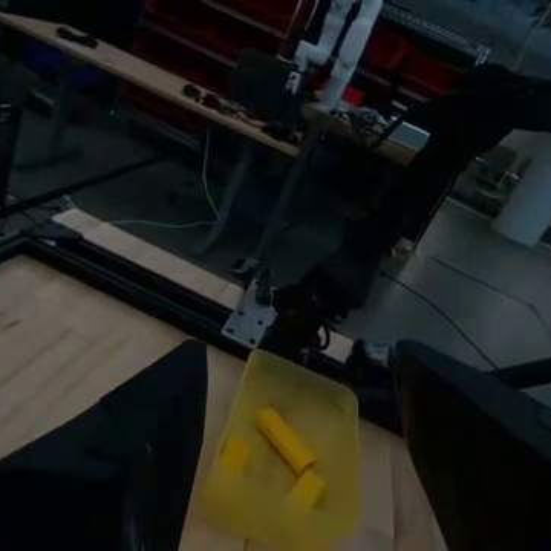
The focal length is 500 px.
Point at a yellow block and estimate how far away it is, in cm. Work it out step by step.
Location: (274, 427)
Opposite edges: (259, 411), (308, 467)
Span in pixels = √((308 − 259)² + (467 − 411)²) = 74 px
Physical span ≈ 7.9 cm
Depth = focal length × physical span ÷ span in pixels = 500 × 7.9 ÷ 74 = 53.4 cm
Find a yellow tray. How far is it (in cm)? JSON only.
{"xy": [244, 504], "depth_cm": 39.9}
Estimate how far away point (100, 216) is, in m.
2.74
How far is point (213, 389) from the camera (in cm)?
56.0
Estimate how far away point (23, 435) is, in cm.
41.6
